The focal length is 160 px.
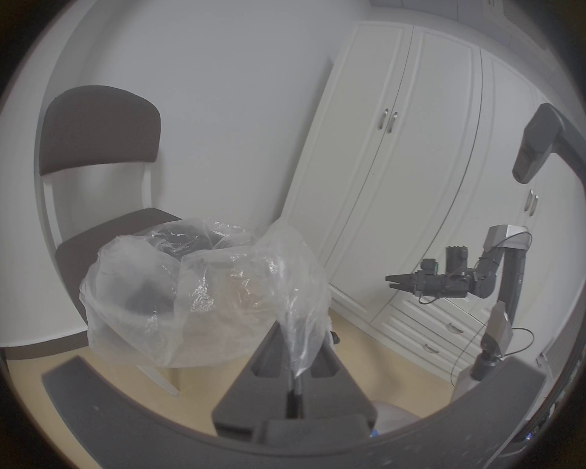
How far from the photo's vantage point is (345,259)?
80.7 centimetres

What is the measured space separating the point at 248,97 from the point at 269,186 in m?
0.579

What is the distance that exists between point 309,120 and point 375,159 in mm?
653

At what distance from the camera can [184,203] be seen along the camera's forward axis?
2.175 feet

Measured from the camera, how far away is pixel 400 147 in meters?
0.560

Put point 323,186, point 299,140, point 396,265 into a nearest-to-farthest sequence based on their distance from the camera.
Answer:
point 396,265 → point 323,186 → point 299,140

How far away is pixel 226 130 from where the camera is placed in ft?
2.075

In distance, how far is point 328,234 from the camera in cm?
84.3

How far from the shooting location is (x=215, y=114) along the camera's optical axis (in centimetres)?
54.9

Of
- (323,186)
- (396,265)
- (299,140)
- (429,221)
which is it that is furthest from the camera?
(299,140)

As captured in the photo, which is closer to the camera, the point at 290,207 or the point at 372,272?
the point at 372,272

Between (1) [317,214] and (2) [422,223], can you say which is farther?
(1) [317,214]

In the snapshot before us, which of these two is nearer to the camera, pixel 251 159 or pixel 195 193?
pixel 195 193

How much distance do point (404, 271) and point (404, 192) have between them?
1.192 ft

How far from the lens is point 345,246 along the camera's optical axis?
79.9cm

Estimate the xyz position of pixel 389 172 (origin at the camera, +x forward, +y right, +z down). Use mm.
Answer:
(612, 435, -283)

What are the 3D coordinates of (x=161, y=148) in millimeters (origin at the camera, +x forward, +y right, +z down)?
(460, -515, -341)

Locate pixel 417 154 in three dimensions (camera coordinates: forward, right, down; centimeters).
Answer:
(52.4, 53.8, -34.5)

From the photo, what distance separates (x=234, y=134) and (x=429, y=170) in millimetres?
913

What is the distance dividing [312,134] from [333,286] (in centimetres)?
86.8

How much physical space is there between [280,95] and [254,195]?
2.085 feet

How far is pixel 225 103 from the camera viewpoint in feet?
1.798

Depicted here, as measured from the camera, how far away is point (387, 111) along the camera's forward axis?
1.791ft
